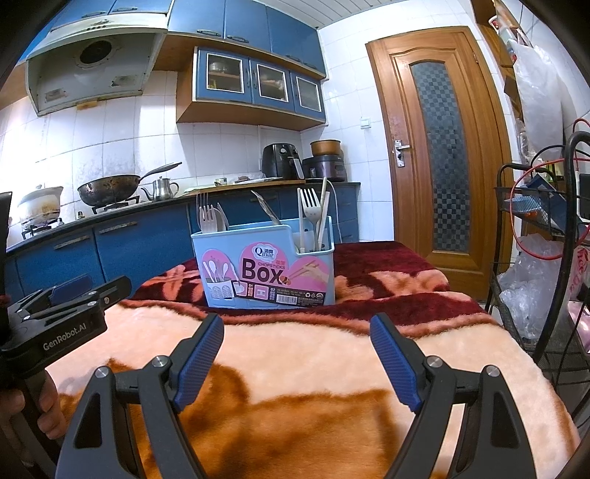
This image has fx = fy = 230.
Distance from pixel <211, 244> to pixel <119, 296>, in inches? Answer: 6.0in.
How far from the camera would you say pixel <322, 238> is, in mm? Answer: 305mm.
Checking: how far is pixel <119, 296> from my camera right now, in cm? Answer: 14.0cm.
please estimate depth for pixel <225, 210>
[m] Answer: 0.893m.
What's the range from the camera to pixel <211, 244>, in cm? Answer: 28.0cm.
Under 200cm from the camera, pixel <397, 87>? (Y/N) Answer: Y.
